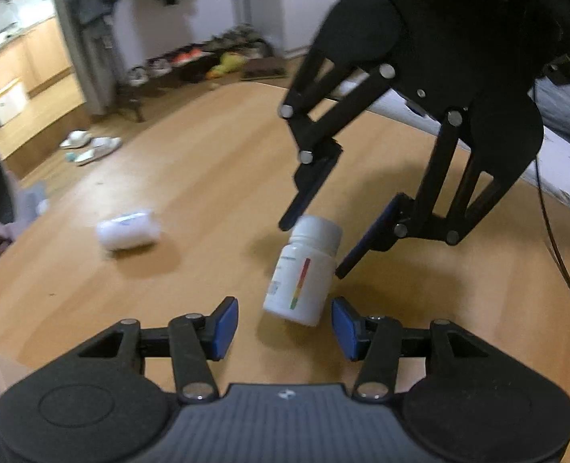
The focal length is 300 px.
### Can you tell how far point <117, 282> is from the camera? Roughly is fine.
7 inches

### Can you tell how far point <53, 321> is from the camera? Roughly is fine.
6 inches

### Can you tell how far point <269, 320> is from the camera? Roughly is fine.
6 inches

